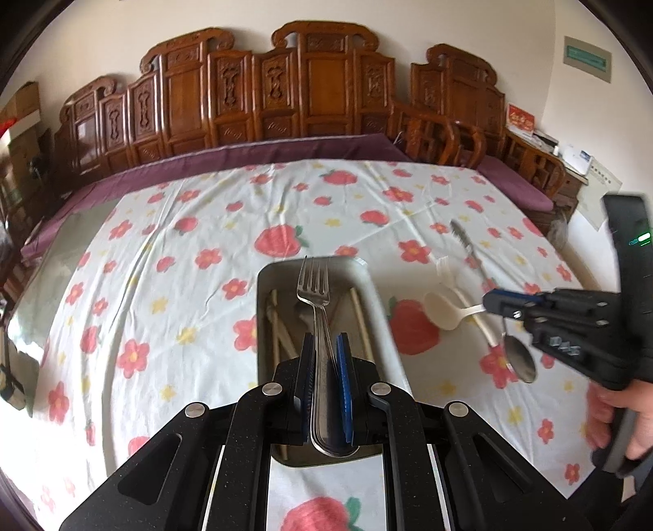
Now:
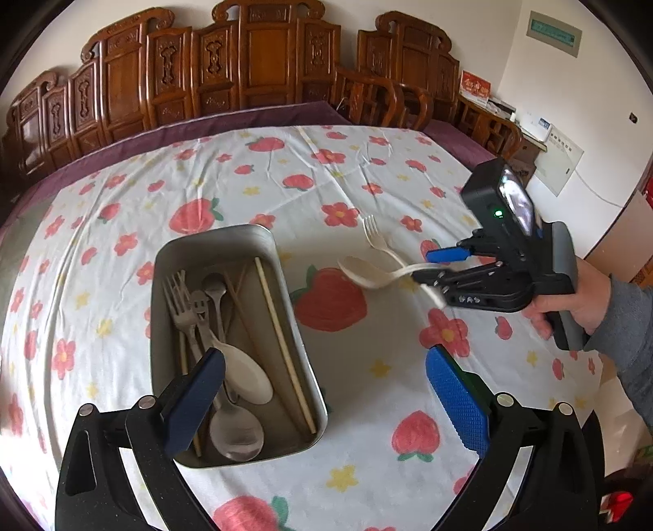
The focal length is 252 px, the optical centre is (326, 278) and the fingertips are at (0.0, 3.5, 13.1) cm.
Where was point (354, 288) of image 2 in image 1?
[429, 320]
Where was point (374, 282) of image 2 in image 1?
[448, 316]
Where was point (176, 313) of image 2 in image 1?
[271, 331]
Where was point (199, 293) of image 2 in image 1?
[292, 315]
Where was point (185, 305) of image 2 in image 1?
[278, 324]
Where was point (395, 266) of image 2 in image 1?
[462, 304]
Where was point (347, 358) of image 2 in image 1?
[423, 378]
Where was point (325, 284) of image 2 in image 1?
[404, 314]
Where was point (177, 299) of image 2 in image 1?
[271, 318]
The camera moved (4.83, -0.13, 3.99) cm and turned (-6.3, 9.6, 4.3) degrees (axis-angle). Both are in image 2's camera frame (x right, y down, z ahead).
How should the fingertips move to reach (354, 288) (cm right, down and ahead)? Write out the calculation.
In image 1: (429, 320)
Lens distortion: too large to triangulate
Depth by eye ≈ 27.5 cm
Right of the camera = (x - centre x) * depth / focal length = (354 - 326) * 27.5 / 252 = 3.1 cm
Down from the camera = (y - centre y) * depth / focal length = (288 - 278) * 27.5 / 252 = 1.1 cm
From the fingertips = (right, down, depth) - fingertips = (3.1, 1.1, 27.5) - (0.0, 3.5, 13.1) = (3.1, -2.4, 14.4) cm
Between the fingers? no
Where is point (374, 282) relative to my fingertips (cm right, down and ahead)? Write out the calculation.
In image 1: (448, 316)
Lens distortion: too large to triangulate
Depth by eye ≈ 27.2 cm
Right of the camera = (x - centre x) * depth / focal length = (374 - 326) * 27.2 / 252 = 5.2 cm
Down from the camera = (y - centre y) * depth / focal length = (282 - 278) * 27.2 / 252 = 0.4 cm
From the fingertips = (right, down, depth) - fingertips = (5.2, 0.4, 27.2) - (0.0, 3.5, 13.1) = (5.2, -3.1, 14.1) cm
Between the fingers? no
